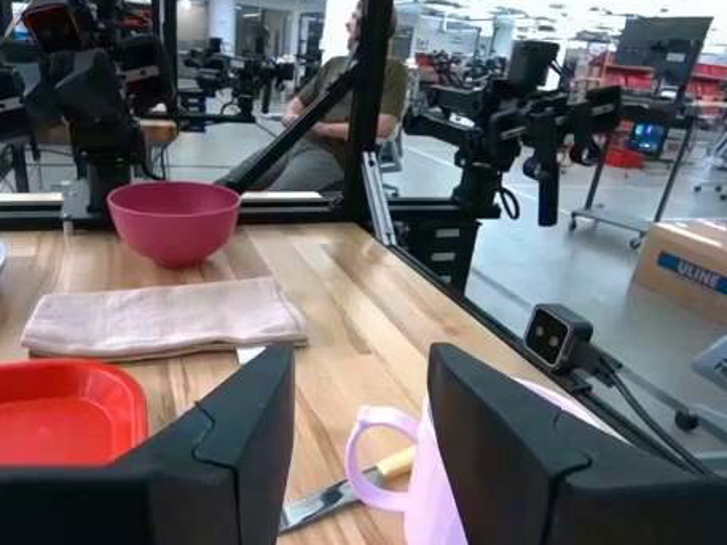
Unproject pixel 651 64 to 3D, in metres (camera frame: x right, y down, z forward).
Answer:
(1.818, -1.321, 3.425)

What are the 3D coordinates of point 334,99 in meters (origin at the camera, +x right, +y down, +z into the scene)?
(-0.043, -0.243, 0.726)

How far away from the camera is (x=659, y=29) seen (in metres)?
3.366

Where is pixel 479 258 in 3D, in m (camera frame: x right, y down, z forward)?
(0.669, -0.078, 3.098)

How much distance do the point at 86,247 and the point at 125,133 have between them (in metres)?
0.153

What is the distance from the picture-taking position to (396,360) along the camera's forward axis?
0.463 m

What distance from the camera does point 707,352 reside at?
1379 millimetres

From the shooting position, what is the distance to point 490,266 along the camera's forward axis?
2970 millimetres

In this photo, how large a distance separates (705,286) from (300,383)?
2796mm

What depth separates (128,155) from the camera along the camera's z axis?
657mm

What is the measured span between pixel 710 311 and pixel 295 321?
9.053ft

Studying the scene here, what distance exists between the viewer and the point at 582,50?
13.395ft

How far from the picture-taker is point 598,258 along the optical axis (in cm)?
330.3

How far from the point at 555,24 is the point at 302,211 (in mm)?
4218

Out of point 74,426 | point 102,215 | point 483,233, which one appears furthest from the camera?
point 483,233

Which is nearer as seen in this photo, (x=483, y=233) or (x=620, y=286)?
(x=620, y=286)

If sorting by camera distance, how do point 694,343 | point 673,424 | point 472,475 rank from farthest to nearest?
point 694,343 > point 673,424 > point 472,475

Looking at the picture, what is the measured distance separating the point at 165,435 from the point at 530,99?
0.856 m

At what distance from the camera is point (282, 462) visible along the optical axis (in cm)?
8.8

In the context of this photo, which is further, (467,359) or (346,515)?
(346,515)

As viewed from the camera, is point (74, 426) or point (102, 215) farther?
point (102, 215)

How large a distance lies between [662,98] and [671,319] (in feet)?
5.454

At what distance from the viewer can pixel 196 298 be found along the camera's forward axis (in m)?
0.506
